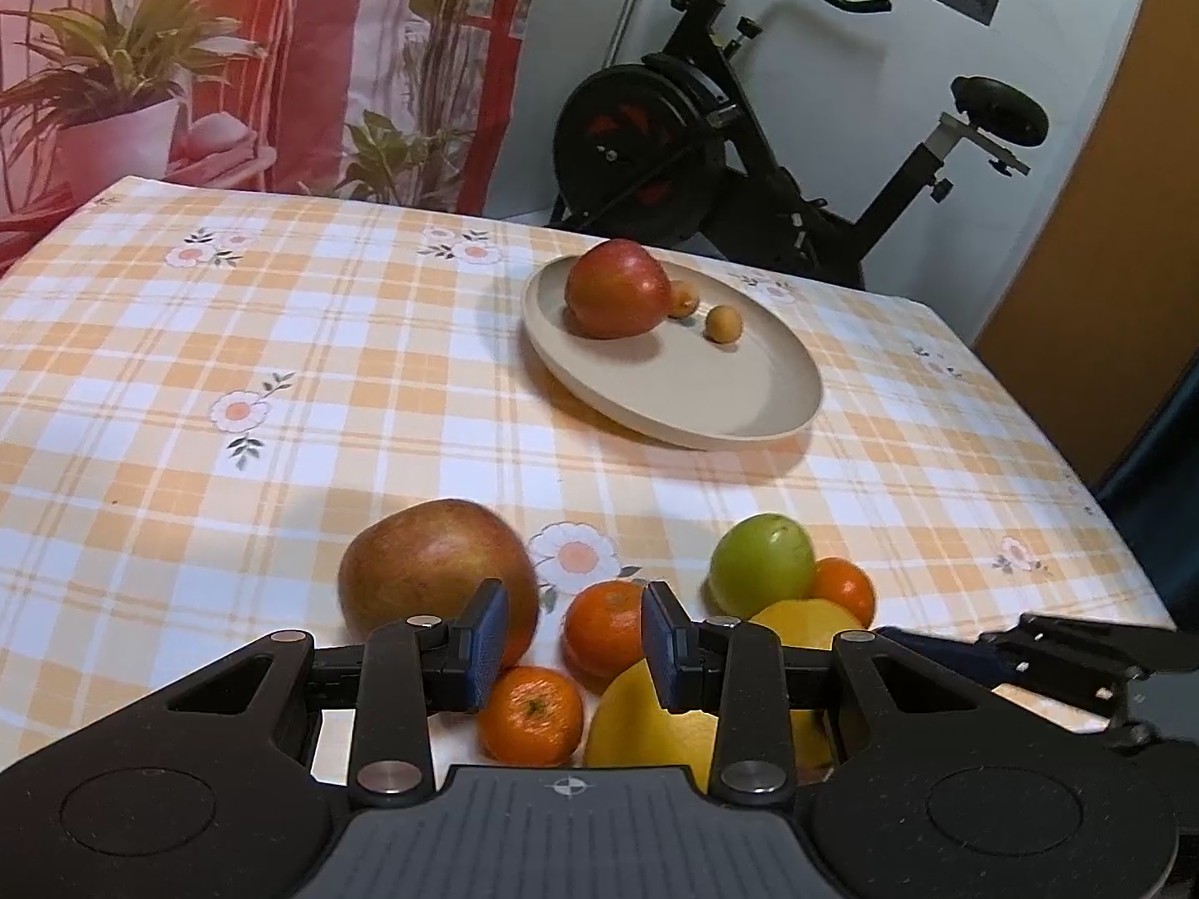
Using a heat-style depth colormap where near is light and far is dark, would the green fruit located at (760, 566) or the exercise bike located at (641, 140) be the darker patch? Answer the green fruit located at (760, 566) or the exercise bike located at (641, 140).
the exercise bike
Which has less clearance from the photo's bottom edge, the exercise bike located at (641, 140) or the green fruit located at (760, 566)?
the green fruit
